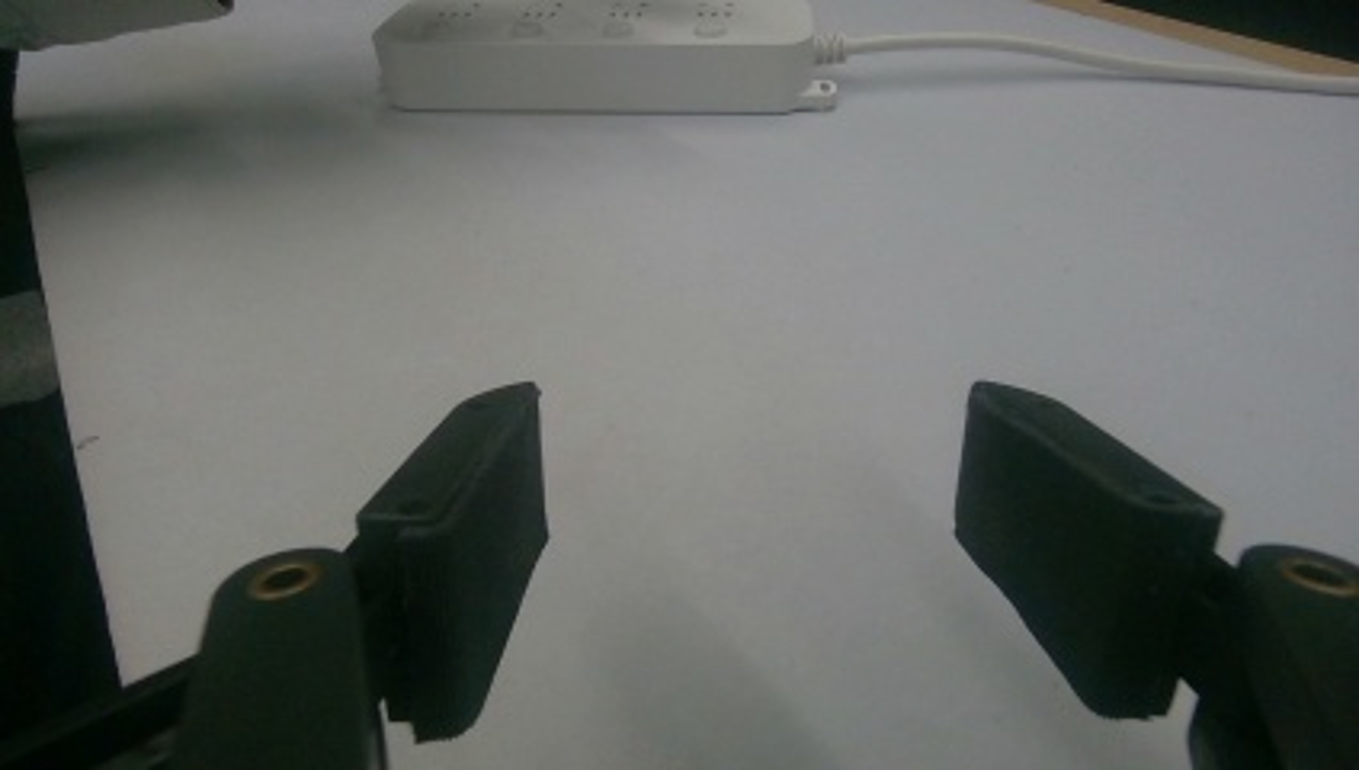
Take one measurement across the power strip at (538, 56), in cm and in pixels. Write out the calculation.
Actual size ≈ 19.5 cm
Edge pixels: (379, 56), (812, 56)
Size in the image = 812 - 379 = 433 px
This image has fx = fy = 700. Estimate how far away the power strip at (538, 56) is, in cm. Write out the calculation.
Distance from the camera = focal length · actual size / size in the image = 700 · 19.5 / 433 = 31.5 cm
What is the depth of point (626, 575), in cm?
15.4
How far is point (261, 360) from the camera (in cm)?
20.6
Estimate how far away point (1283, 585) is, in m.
0.061
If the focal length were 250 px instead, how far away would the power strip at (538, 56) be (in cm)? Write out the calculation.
Distance from the camera = focal length · actual size / size in the image = 250 · 19.5 / 433 = 11.3 cm
